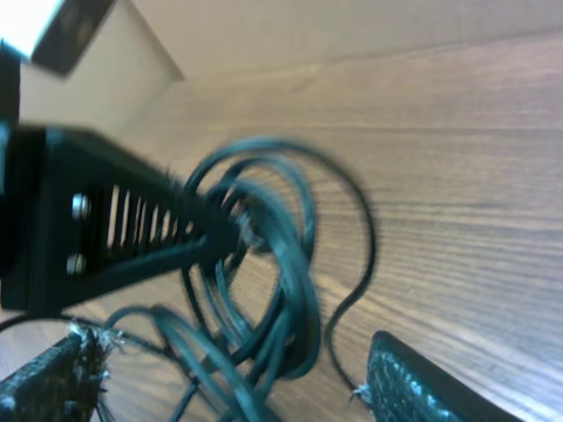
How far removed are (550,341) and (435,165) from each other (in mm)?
195

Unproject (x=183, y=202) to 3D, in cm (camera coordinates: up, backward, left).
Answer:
(0.3, -13.9, 3.7)

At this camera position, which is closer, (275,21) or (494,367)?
(494,367)

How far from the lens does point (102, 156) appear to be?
0.122 m

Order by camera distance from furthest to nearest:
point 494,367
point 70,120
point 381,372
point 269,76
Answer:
point 70,120, point 269,76, point 494,367, point 381,372

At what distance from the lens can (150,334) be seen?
1.451ft

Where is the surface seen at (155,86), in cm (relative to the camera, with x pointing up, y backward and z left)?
(33.5, -98.5, 33.8)

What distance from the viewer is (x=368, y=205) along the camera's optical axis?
41.9 cm

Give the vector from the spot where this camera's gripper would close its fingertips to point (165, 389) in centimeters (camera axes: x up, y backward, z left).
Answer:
(-15.1, -28.8, 10.9)

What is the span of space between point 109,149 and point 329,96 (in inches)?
20.11

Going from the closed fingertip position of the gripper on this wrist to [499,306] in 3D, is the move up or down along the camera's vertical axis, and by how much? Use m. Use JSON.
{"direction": "down", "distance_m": 0.037}

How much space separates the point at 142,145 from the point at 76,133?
754mm

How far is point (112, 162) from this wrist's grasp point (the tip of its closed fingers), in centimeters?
7.5

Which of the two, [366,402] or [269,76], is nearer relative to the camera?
[366,402]

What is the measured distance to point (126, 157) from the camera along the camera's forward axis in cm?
12.8

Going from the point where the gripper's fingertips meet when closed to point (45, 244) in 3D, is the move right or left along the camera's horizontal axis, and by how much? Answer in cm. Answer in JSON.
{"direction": "left", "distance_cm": 6.7}

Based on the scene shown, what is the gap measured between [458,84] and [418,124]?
72mm

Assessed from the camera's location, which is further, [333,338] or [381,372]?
[333,338]

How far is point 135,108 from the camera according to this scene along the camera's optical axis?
37.67 inches

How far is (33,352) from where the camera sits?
1.732 feet

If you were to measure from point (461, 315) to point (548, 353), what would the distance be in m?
0.055

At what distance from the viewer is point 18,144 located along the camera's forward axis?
9.9 cm

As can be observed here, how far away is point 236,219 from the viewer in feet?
0.498

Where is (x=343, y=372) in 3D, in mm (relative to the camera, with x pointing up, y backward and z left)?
(-132, -318, -49)

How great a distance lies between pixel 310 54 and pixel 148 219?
0.622 meters

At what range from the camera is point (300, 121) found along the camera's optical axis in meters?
0.585

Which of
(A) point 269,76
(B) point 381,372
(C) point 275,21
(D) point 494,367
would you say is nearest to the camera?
(B) point 381,372
